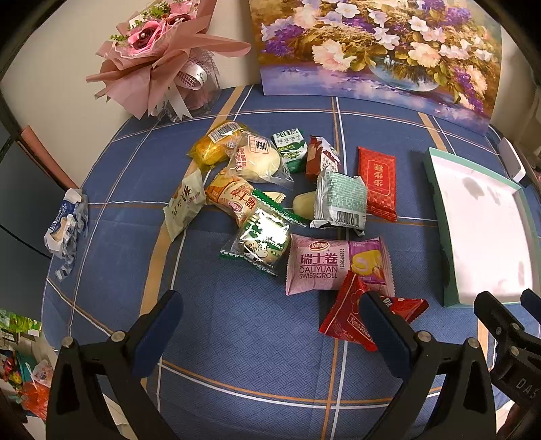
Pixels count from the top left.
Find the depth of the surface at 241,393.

169 mm or so.

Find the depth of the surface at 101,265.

267 mm or so.

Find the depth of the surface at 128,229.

289 mm or so.

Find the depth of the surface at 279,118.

352 mm or so.

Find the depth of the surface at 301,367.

175 mm or so.

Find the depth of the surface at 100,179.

384 mm or so.

